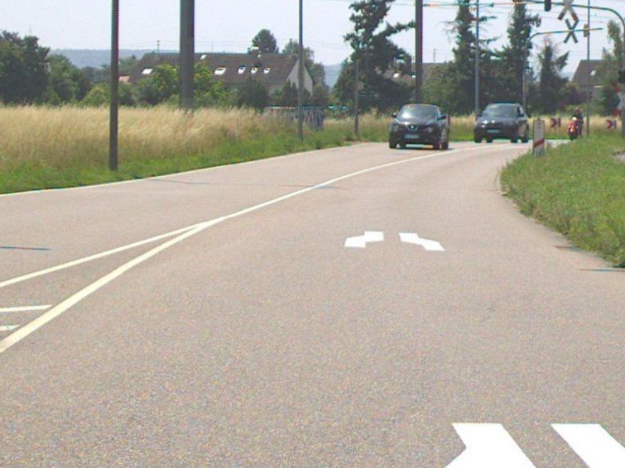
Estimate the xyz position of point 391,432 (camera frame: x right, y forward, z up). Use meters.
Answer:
(0.40, 14.42, -1.00)

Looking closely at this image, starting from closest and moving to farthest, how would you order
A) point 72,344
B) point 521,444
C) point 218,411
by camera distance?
point 521,444 < point 218,411 < point 72,344

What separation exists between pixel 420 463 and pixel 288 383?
12.8 feet

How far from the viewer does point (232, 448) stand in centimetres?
1378

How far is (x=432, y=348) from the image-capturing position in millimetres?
19868

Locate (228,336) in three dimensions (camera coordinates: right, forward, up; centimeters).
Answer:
(-62, 2096, -75)

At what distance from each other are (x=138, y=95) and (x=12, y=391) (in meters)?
51.9

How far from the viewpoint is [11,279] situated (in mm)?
27039

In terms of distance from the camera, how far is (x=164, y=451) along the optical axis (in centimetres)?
1371

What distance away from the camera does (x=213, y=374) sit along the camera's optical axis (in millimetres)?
17843

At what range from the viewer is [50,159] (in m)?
64.7

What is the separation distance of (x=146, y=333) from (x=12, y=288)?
5082mm

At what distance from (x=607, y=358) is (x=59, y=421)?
5.34 meters

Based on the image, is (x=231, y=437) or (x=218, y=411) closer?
(x=231, y=437)

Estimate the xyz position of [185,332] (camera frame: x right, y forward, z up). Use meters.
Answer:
(-0.95, 21.10, -0.73)

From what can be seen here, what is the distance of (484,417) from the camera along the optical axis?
15353 millimetres

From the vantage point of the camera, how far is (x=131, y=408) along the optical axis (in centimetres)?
1548

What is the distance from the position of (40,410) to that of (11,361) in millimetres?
2984

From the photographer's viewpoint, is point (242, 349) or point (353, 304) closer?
point (242, 349)

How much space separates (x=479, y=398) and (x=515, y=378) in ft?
4.07

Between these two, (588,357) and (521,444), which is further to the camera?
(588,357)

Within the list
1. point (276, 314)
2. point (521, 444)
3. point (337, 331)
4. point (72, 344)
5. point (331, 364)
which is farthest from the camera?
point (276, 314)

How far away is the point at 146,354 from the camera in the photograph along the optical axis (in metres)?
19.2
